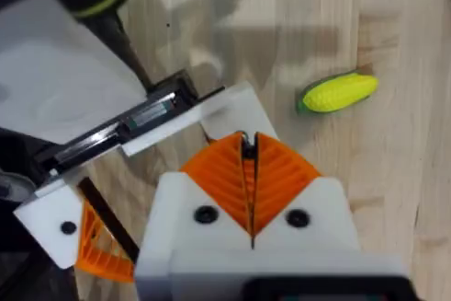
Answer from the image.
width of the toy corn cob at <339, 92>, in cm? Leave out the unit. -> 3.8
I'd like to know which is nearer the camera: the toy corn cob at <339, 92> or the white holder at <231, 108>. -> white holder
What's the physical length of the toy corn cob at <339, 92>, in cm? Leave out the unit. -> 9.1
